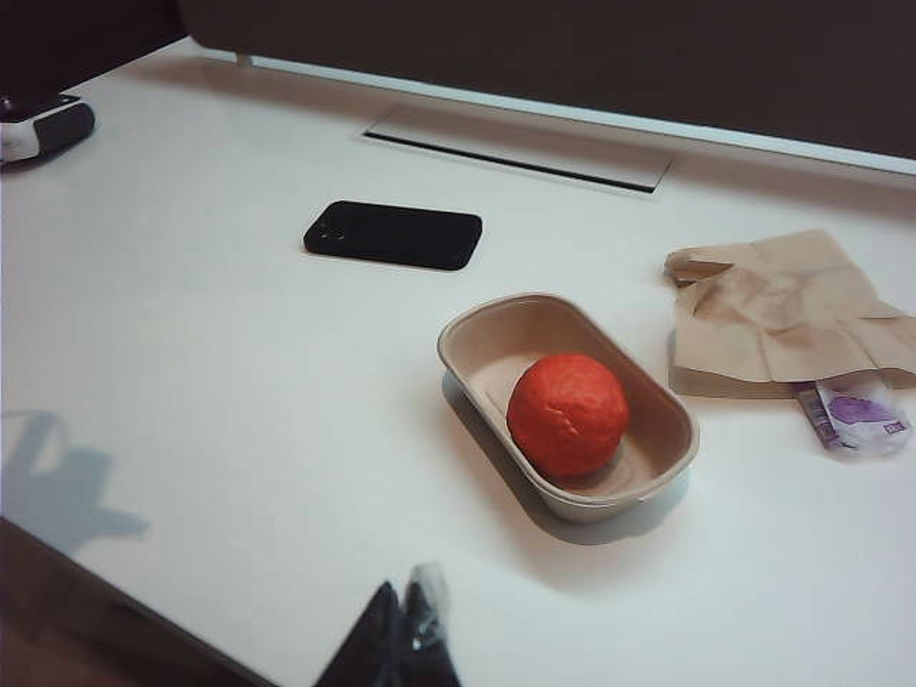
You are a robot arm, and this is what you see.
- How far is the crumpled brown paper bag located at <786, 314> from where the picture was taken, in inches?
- 19.4in
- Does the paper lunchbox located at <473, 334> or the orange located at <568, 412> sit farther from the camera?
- The paper lunchbox
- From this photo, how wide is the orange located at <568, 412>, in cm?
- 7.4cm
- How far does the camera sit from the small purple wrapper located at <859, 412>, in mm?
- 438mm
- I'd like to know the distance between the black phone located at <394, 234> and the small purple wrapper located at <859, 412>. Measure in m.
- 0.411m
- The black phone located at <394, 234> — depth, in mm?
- 627mm
